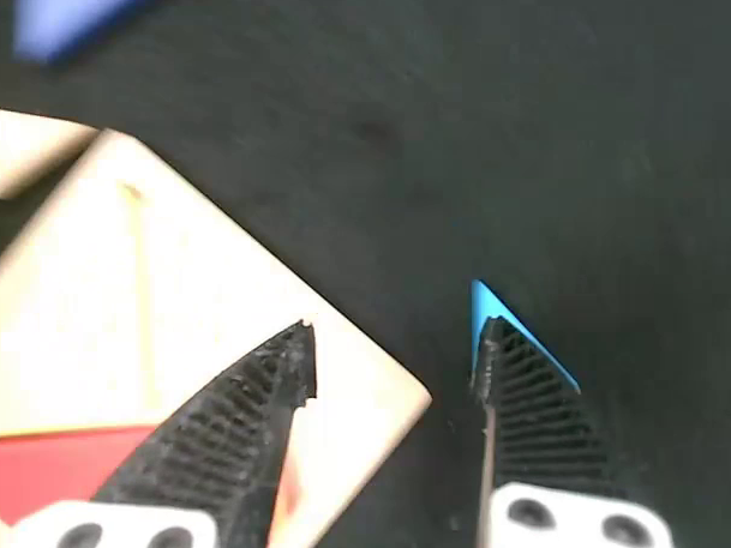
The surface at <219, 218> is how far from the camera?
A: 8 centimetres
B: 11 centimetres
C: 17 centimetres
C
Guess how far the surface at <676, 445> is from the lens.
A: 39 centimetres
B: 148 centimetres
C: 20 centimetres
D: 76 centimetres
C
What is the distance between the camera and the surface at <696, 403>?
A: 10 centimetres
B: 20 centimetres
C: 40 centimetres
B
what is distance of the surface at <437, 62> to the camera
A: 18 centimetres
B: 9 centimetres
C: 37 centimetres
A
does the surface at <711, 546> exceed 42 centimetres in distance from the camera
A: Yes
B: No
B
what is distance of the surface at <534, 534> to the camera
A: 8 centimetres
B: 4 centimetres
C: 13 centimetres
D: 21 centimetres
A
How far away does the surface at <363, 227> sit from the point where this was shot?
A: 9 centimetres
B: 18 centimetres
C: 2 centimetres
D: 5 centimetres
B
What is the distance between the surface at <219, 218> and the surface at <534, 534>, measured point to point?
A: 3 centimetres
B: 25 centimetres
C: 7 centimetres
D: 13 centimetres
D
